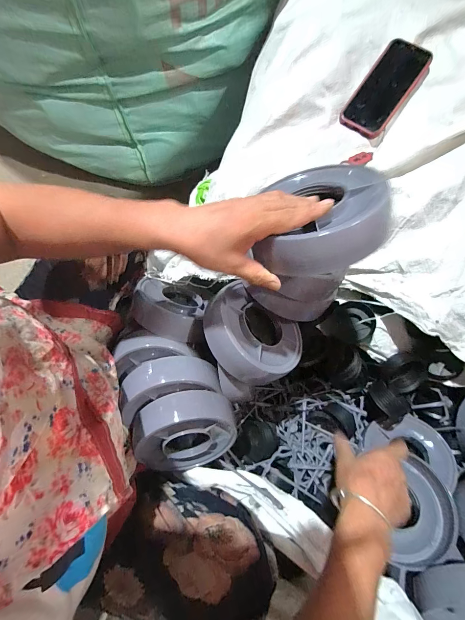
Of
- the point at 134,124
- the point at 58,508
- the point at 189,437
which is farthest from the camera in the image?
the point at 134,124

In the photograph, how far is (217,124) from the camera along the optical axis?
2.772 feet

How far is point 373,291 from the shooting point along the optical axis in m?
0.49

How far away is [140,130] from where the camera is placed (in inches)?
32.00

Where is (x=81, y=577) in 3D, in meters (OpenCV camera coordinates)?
(-0.114, 0.201, 0.216)

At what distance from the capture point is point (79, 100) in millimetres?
725

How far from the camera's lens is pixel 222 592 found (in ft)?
0.88

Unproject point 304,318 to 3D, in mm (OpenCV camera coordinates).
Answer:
(107, 13, 429)

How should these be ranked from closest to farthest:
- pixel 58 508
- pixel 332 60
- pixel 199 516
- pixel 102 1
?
1. pixel 58 508
2. pixel 199 516
3. pixel 332 60
4. pixel 102 1

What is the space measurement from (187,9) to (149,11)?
7.9cm

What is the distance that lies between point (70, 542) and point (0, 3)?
89.1 centimetres

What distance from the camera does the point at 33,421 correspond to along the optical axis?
0.664ft

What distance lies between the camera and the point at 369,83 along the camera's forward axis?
1.581 ft

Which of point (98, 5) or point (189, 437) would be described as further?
point (98, 5)

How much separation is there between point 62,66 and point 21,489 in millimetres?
844

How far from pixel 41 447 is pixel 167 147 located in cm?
88.1

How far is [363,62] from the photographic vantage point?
0.48m

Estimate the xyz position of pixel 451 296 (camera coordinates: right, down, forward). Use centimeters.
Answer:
(33.6, -2.1, 44.0)

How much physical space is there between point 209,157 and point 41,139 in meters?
0.51

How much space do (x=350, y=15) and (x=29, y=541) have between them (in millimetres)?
772

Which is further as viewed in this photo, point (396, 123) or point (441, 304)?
point (396, 123)

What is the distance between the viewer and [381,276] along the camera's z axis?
0.48 m

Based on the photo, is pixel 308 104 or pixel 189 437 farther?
pixel 308 104
